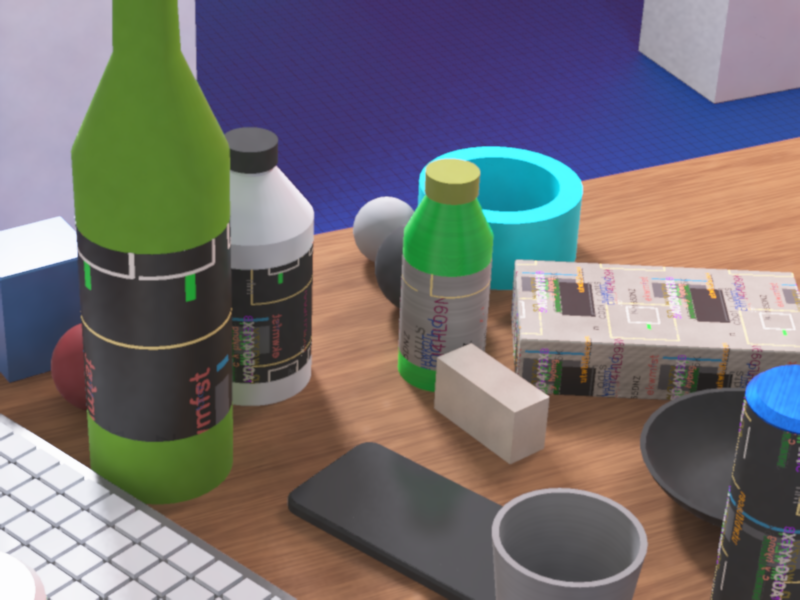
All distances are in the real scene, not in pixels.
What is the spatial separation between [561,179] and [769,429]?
39.5 centimetres

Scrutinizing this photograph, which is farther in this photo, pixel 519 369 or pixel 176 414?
pixel 519 369

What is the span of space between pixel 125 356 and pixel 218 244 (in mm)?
73

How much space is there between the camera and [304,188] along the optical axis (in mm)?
2512

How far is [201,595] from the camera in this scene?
838 millimetres

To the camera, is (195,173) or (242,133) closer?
(195,173)

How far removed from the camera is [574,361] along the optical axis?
1009 mm

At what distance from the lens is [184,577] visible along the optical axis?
0.85 m

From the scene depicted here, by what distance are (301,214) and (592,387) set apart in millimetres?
197

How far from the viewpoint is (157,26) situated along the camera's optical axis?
2.656 ft

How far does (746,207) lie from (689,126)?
1.53 metres

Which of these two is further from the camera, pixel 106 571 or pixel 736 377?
pixel 736 377

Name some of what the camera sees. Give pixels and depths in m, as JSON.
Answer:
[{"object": "block", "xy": [491, 403], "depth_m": 0.960}, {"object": "phone", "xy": [405, 519], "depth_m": 0.906}]

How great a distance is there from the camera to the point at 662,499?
0.94m

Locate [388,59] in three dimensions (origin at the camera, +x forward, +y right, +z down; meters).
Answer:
(2.906, -0.019, -0.393)

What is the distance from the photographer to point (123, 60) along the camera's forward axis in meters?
0.82

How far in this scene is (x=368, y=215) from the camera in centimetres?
111.9

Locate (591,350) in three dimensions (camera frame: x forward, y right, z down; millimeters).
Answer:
(1005, 108, 29)
